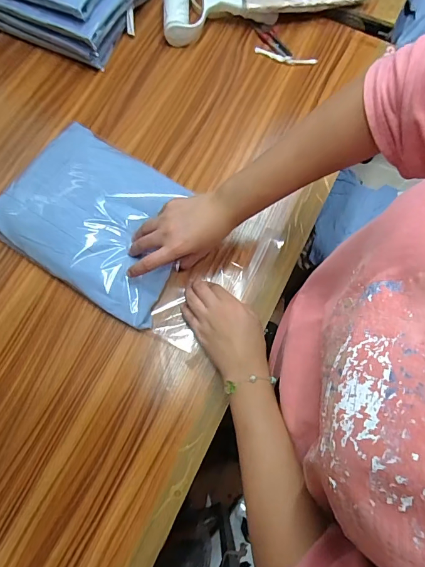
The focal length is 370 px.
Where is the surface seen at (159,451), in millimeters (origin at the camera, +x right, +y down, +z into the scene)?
(-64, 205, 445)

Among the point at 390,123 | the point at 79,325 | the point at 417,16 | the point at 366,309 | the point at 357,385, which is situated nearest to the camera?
the point at 357,385

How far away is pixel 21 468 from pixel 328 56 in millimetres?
768

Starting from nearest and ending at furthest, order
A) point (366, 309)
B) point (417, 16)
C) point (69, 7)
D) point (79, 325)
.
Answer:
point (366, 309) → point (79, 325) → point (69, 7) → point (417, 16)

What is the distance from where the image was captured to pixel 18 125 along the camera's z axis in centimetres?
60.5

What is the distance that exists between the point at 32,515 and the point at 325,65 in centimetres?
77.8

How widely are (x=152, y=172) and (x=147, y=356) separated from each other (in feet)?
0.870

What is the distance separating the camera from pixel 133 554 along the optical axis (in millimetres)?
412

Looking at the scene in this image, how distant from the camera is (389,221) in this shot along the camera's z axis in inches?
9.70

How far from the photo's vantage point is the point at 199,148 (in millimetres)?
596

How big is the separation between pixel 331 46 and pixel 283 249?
1.298ft

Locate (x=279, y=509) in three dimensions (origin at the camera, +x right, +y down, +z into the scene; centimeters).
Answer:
(5.6, 19.0, 30.2)

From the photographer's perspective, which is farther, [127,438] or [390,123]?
[127,438]

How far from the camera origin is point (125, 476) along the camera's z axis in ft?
1.433

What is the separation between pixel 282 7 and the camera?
24.82 inches

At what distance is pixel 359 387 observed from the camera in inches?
8.34

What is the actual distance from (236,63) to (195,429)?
59.8 cm

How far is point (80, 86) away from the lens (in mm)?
625

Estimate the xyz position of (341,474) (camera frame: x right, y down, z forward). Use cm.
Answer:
(7.0, 10.4, 19.6)

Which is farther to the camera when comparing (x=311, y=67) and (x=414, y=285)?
(x=311, y=67)

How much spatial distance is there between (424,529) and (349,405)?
6.8 centimetres

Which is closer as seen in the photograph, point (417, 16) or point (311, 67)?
point (311, 67)

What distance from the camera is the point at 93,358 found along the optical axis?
48.2 centimetres
